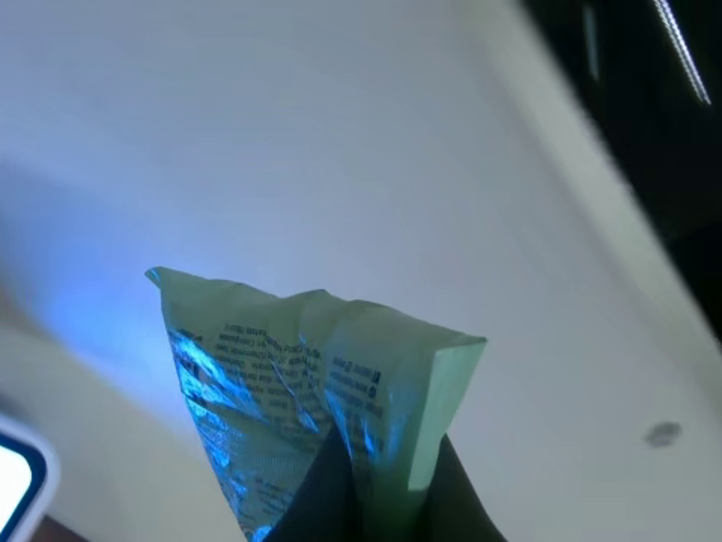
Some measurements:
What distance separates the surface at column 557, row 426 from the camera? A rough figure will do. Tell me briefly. Its depth is about 28 cm.
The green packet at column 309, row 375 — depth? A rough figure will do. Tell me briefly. It's roughly 9 cm from the lens.
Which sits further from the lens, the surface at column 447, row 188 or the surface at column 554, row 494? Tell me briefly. The more distant is the surface at column 554, row 494.
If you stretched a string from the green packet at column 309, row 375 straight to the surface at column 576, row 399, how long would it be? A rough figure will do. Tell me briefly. They're about 23 cm apart.
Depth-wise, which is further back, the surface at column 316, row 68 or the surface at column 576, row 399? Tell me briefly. The surface at column 576, row 399 is the more distant one.
